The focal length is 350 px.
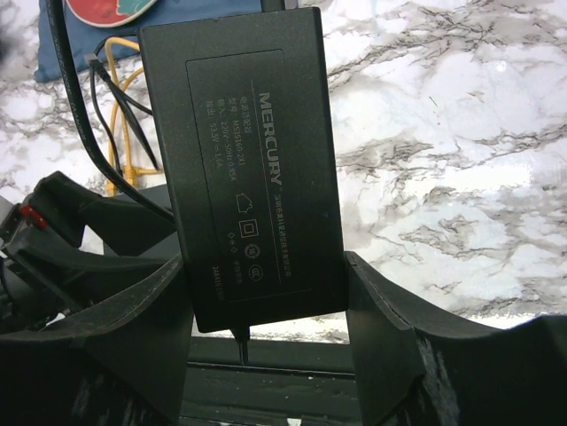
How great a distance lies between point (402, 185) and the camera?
0.37m

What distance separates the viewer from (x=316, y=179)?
120mm

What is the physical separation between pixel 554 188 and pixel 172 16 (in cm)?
49.1

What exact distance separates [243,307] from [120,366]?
5.6cm

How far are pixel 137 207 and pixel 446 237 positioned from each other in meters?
0.30

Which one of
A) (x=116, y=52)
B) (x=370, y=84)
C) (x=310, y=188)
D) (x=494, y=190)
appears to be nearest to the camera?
(x=310, y=188)

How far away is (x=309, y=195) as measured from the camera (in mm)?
121

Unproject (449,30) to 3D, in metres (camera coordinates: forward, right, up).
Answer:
(0.365, 0.174, 0.195)

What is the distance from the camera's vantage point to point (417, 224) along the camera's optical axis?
36.3 centimetres

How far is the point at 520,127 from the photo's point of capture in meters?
0.34

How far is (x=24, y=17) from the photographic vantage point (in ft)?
1.87

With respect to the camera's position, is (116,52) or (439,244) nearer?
(439,244)

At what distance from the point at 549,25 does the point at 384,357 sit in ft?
1.33

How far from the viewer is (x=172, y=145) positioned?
0.11m

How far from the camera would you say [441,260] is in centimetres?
35.3

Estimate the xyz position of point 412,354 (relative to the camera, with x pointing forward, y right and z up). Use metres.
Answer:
(0.069, 0.025, -0.028)

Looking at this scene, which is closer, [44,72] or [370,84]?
[370,84]
